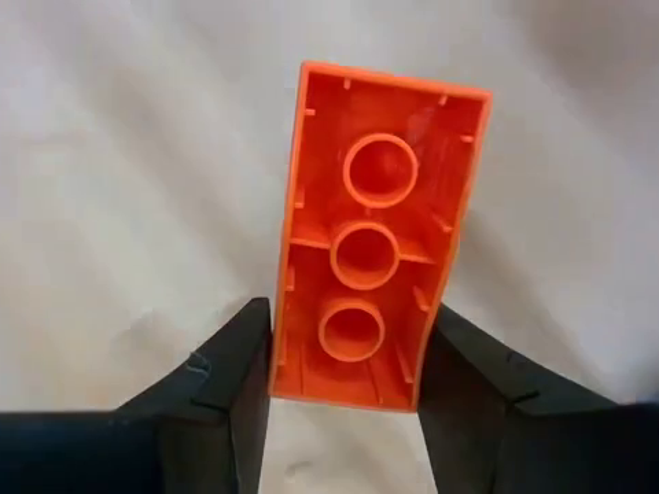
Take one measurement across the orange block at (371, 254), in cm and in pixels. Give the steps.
Real size ~ 6.3 cm
Edges: (350, 405), (397, 77)
Size in pixels = sqrt((397 - 350)**2 + (405 - 77)**2) = 331 px
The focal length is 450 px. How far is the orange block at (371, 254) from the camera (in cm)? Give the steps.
Depth = focal length * real size / size in pixels = 450 * 6.3 / 331 = 8.6 cm
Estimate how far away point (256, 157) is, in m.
0.183
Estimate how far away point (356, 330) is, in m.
0.094
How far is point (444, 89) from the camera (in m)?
0.077
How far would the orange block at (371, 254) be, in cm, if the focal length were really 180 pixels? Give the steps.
Depth = focal length * real size / size in pixels = 180 * 6.3 / 331 = 3.4 cm
